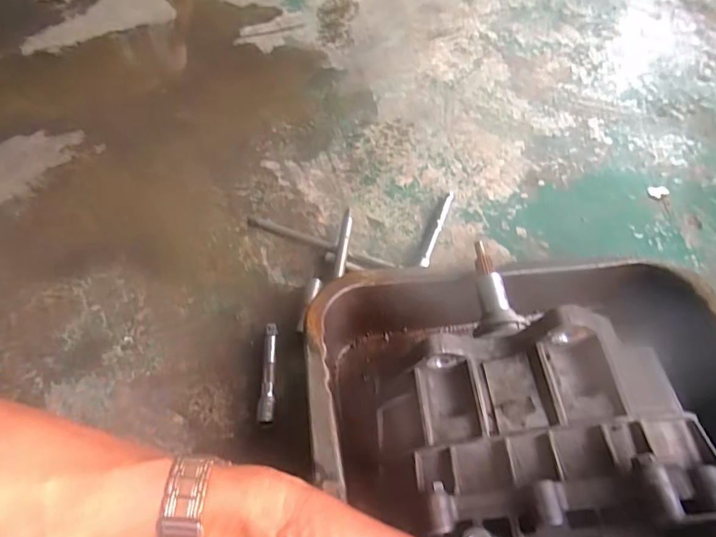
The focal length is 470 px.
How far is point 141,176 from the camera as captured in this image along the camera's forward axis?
0.760m

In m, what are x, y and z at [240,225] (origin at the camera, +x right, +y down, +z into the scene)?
(-0.175, -0.064, 0.698)

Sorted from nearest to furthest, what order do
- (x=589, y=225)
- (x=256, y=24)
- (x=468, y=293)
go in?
(x=468, y=293)
(x=589, y=225)
(x=256, y=24)

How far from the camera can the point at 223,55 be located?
1.036m

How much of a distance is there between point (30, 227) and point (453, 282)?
0.616m

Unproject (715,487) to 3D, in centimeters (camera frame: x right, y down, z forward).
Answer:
(21.3, 13.0, 28.5)

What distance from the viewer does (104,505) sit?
21.7cm

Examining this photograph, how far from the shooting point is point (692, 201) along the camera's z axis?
0.740 m

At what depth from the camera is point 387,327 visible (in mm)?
535

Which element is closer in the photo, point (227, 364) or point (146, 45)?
point (227, 364)

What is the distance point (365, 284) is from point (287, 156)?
374mm

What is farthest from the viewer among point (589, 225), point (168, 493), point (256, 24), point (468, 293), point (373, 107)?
point (256, 24)

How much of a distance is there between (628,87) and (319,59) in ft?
2.068

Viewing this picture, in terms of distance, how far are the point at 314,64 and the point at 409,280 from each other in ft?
2.194

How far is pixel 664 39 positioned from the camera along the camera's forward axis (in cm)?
106.7

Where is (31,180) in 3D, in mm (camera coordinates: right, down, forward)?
(-515, -139, 735)

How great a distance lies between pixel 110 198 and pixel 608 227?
0.758m

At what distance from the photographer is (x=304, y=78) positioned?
0.954m

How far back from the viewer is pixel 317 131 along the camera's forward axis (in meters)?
0.851

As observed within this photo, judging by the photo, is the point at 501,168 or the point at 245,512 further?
the point at 501,168

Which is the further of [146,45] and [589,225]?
[146,45]

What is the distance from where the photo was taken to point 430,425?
1.218ft

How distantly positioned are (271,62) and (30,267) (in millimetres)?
623
